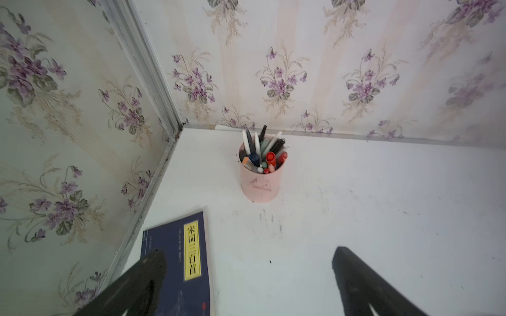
In the pointing direction, the distance still to close between the jaws and the pink pen cup is 8.3 inches.
To grasp the pink pen cup, the jaws have to slide right.
